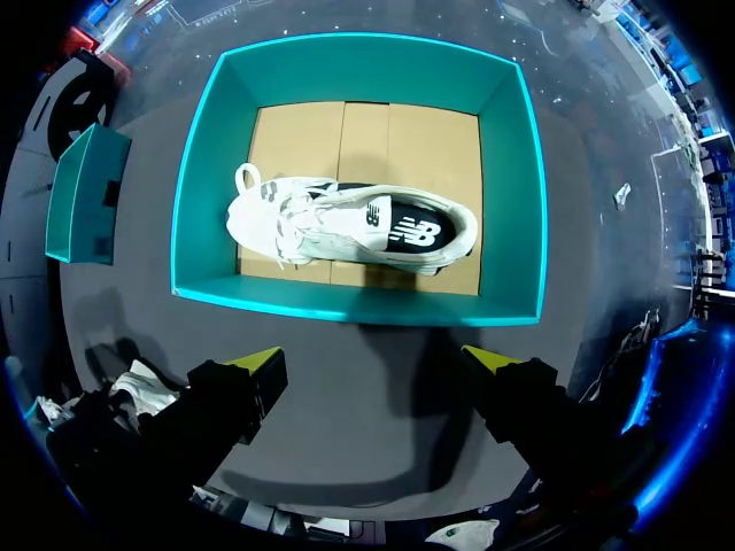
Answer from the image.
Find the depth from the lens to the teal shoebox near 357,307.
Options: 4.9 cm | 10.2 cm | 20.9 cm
20.9 cm
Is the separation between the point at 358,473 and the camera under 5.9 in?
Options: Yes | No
No
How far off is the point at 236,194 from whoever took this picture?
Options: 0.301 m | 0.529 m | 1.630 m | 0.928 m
0.301 m
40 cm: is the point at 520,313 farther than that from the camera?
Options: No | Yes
No
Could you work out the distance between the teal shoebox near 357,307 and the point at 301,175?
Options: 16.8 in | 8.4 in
8.4 in
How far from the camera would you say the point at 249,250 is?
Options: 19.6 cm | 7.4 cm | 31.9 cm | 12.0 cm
31.9 cm
